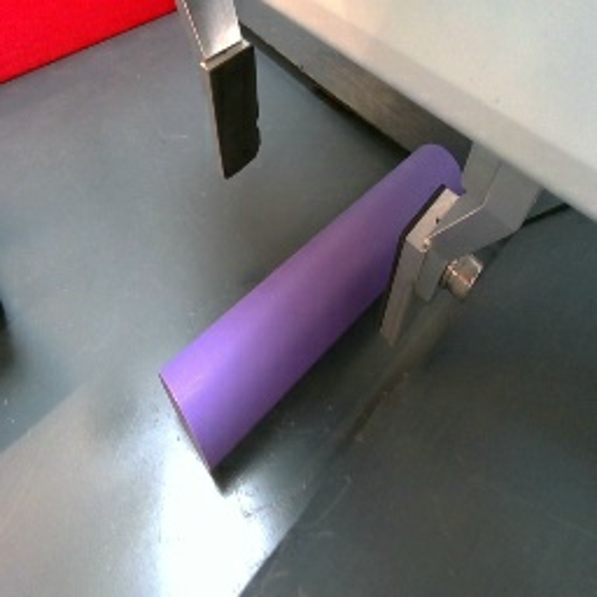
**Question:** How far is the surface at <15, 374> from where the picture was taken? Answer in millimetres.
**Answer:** I'd say 153 millimetres.

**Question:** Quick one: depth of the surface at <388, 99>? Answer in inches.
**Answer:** Somewhere near 8.5 inches.

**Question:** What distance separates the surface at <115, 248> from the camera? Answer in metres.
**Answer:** Around 0.185 metres.

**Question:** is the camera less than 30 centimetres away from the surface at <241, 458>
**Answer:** yep

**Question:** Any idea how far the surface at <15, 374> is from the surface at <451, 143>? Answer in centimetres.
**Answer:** I get 22.7 centimetres.

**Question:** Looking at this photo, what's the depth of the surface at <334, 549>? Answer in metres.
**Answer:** Around 0.104 metres.

